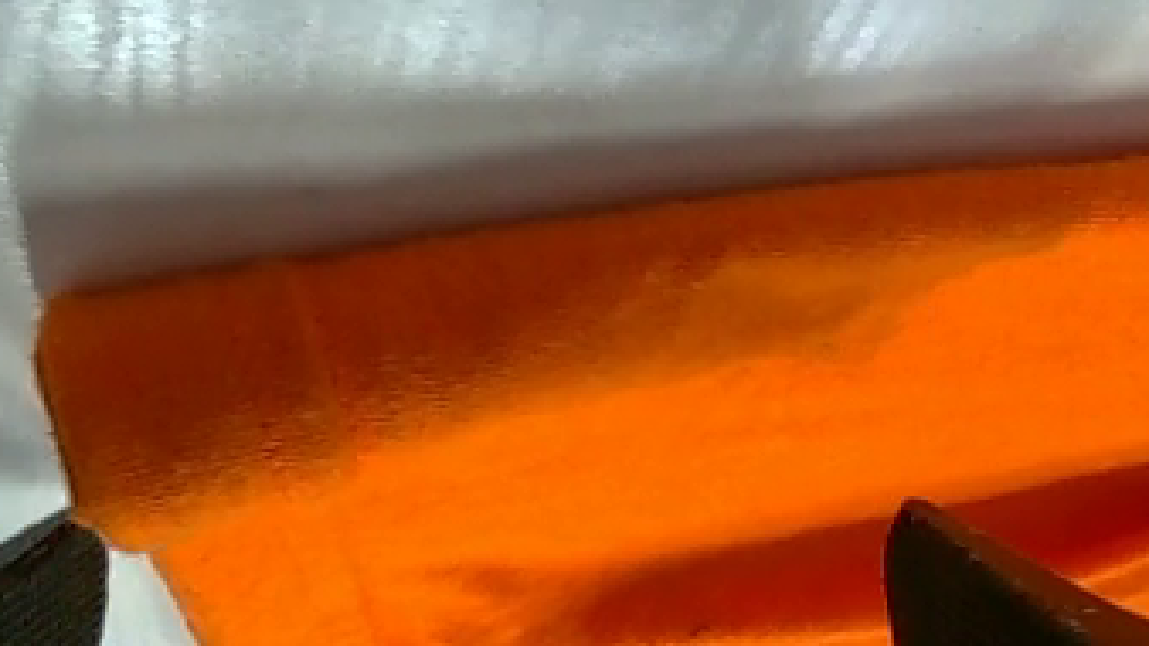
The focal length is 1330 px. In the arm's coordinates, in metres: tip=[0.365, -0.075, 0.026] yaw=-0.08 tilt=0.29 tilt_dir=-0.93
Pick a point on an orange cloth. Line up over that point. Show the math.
Orange cloth: pixel (487, 494)
Spot straight below the gripper: (471, 446)
Offset right in the picture ≈ 0.001 m
Offset up in the picture ≈ -0.018 m
Picture right, in the arm's axes = (cos(yaw), sin(yaw)) = (cos(-0.08), sin(-0.08)) = (0.997, -0.080)
Picture up, in the arm's axes = (-sin(yaw), cos(yaw)) = (0.080, 0.997)
Move = offset right × picture right + offset up × picture up = 0.001 × (0.997, -0.080) + (-0.018) × (0.080, 0.997) = (0.000, -0.018) m
Target = tip + move = (0.365, -0.075) + (0.000, -0.018) = (0.365, -0.093) m
Distance to move = √(0.000² + (-0.018)²) = 0.018 m
Lined up to begin with (within 0.02 m)? 0.018 < 0.02, so yes
